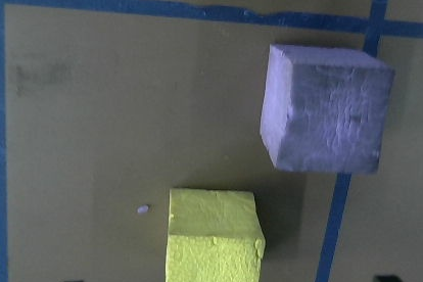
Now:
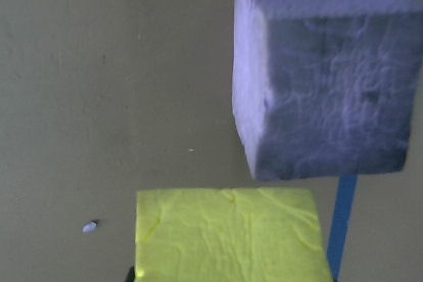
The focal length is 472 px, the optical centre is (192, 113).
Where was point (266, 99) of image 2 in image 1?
[288, 113]
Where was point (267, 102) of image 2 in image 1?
[289, 115]
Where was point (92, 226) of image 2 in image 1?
[145, 208]
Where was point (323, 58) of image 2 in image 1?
[326, 91]
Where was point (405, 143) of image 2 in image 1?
[377, 153]
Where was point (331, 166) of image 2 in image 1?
[326, 164]
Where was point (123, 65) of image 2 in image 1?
[188, 91]
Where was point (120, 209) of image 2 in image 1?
[167, 200]
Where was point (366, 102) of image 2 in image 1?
[352, 122]
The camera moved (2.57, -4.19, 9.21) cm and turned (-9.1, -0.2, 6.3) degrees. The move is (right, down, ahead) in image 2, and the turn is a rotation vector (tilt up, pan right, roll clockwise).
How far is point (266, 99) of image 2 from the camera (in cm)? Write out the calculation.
Same point in image 1: (288, 113)
Lens distortion: small
Without the rotation = (288, 113) rotated by (9.1, 0.2, -6.3) degrees = (286, 27)
Parallax in y = 27 - 99 = -72 px
Pixels from centre = 27 - 113 = -86 px
Depth = (focal length · move down - pixels from centre · move ahead) / parallax = (472 · (-4.19) - (-86) · 9.21) / (-72) = (-1977.68 - (-792.06)) / (-72) = -1185.62 / (-72) = 16.5 cm
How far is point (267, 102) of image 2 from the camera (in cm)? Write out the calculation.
Same point in image 1: (289, 115)
Lens distortion: small
Without the rotation = (289, 115) rotated by (9.1, 0.2, -6.3) degrees = (288, 29)
Parallax in y = 29 - 102 = -73 px
Pixels from centre = 29 - 113 = -84 px
Depth = (focal length · move down - pixels from centre · move ahead) / parallax = (472 · (-4.19) - (-84) · 9.21) / (-73) = (-1977.68 - (-773.64)) / (-73) = -1204.04 / (-73) = 16.5 cm
